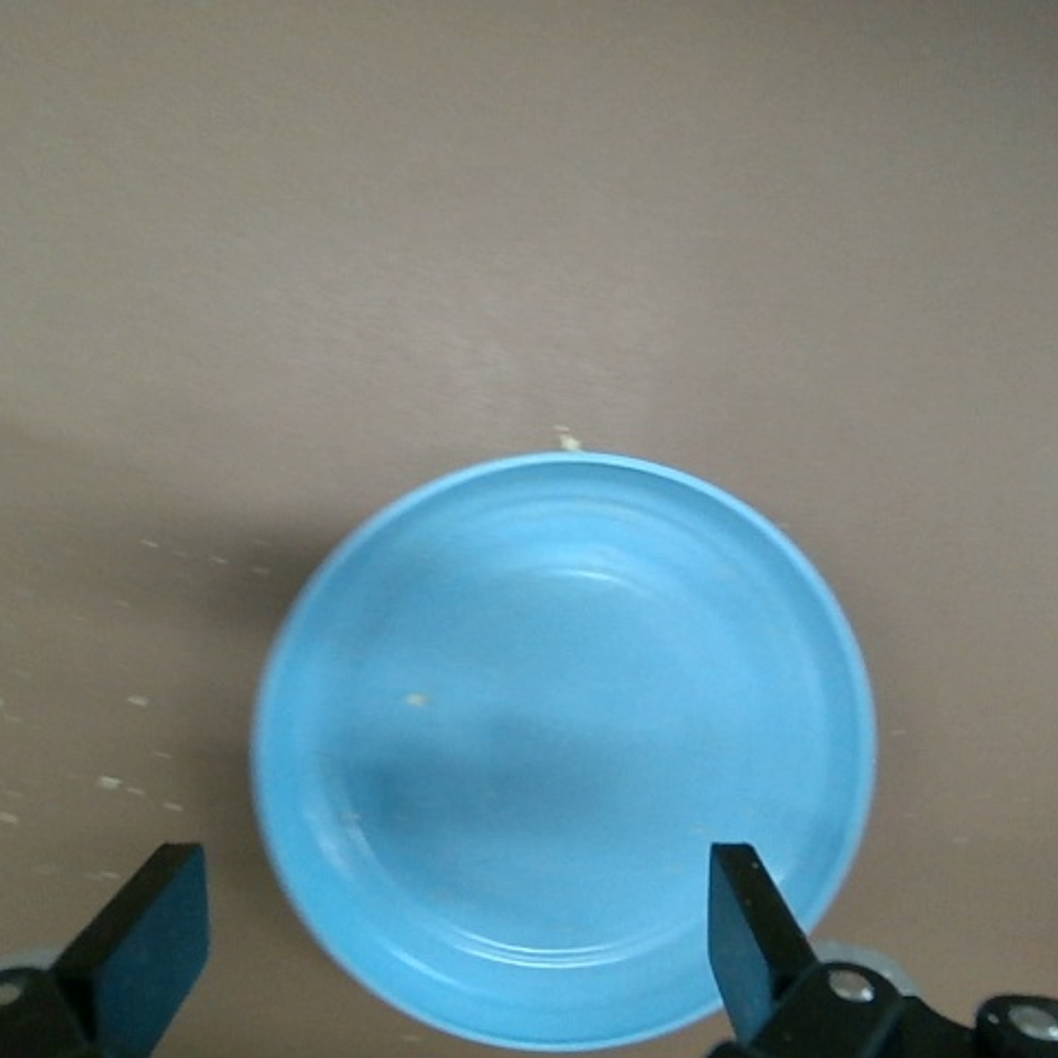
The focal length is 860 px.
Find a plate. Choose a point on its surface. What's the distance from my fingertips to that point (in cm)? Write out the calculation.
Where the fingertips would meet: at (460, 861), depth ≈ 16.4 cm
Plate: at (563, 739), depth ≈ 29.3 cm
Forward = object depth - fingertip depth = 29.3 - 16.4 = 12.9 cm
Right of the fingertips ≈ 2.7 cm
Down from the fingertips ≈ 0.7 cm
Total distance = √(forward² + right² + down²) = √(12.9² + 2.7² + 0.7²) = 13.2 cm
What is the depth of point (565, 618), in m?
0.29
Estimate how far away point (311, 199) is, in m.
0.28
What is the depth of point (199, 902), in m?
0.15
